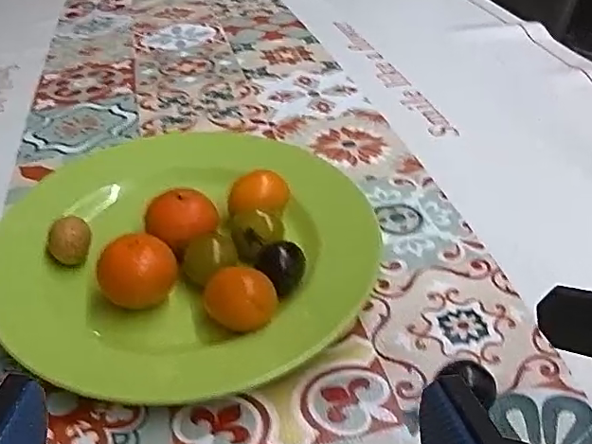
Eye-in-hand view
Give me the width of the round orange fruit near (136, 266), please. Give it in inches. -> Approximately 1.5 in.
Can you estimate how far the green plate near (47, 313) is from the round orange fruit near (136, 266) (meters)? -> Approximately 0.055 m.
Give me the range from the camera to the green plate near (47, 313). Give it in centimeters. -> Approximately 28.6 cm.
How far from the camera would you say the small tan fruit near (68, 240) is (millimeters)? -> Approximately 312 mm.
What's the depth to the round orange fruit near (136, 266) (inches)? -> Approximately 10.9 in.
